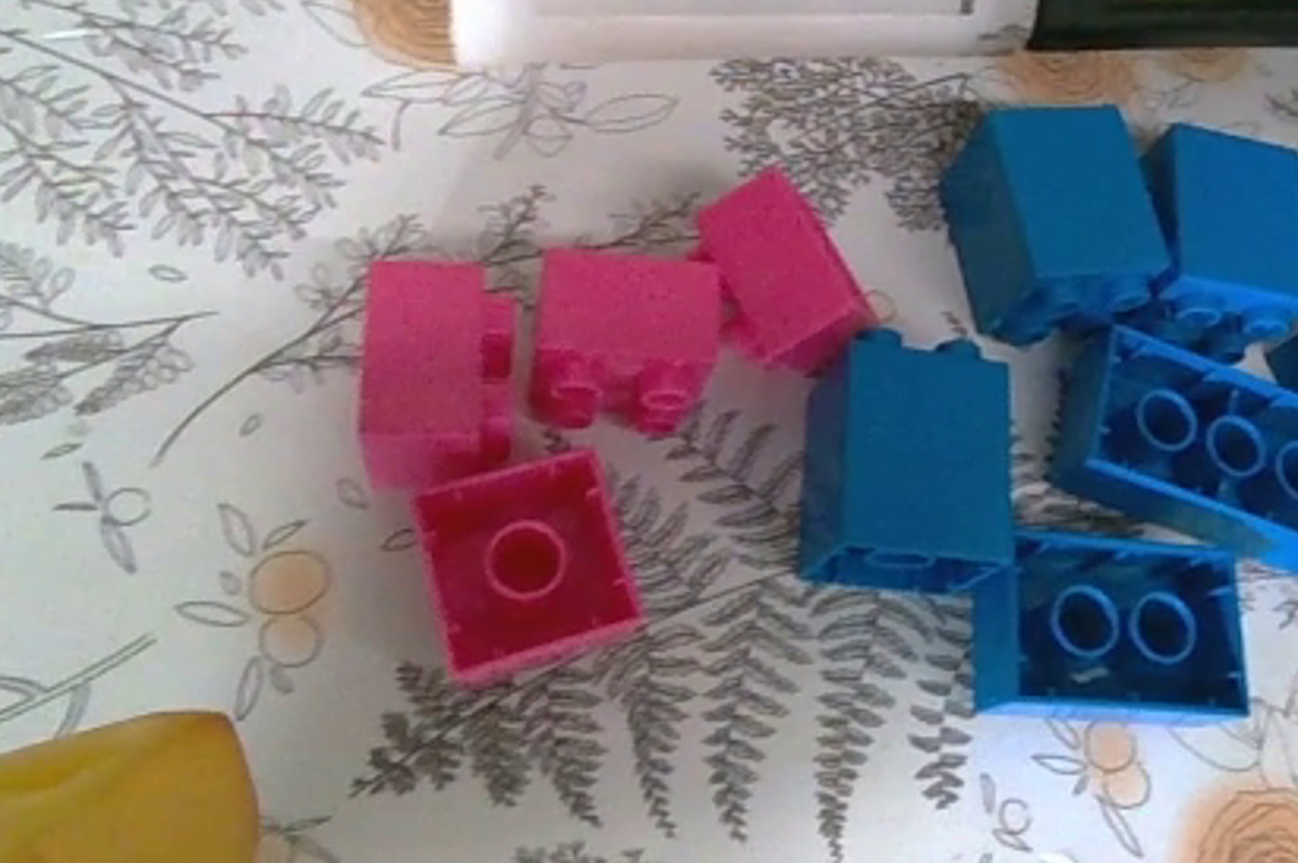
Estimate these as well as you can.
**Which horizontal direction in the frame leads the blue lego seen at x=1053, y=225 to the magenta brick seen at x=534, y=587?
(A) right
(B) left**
(B) left

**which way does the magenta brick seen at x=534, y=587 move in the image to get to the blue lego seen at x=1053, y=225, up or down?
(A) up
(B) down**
(A) up

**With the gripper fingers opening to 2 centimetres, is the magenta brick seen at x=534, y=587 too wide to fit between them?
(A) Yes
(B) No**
(A) Yes

